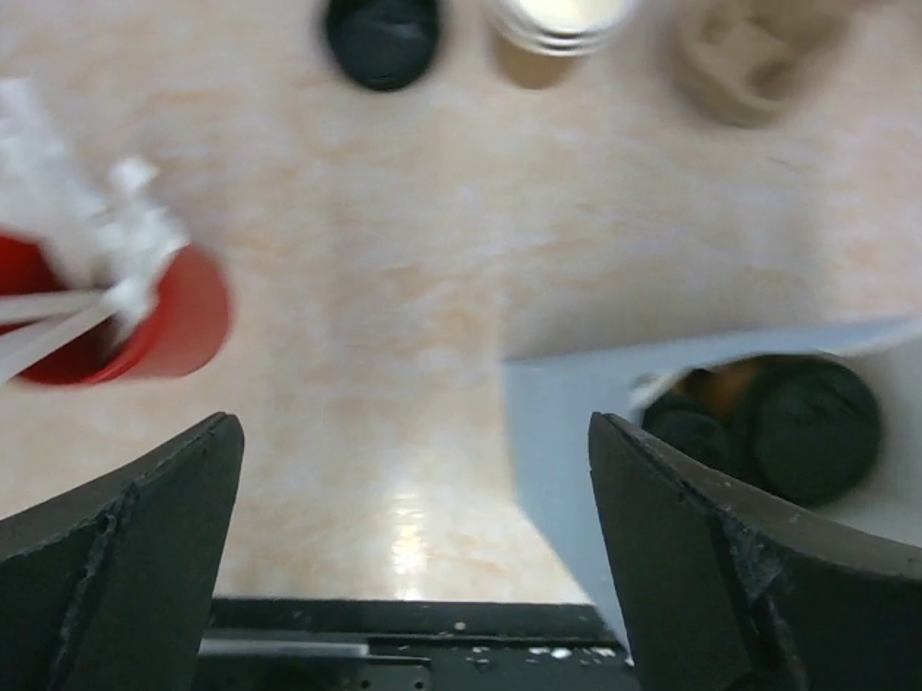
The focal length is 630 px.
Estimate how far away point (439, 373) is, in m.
0.481
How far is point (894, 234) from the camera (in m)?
0.490
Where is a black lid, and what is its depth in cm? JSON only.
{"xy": [379, 27], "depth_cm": 46.5}
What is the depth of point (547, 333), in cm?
48.3
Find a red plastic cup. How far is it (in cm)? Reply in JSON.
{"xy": [177, 341], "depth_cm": 37.4}
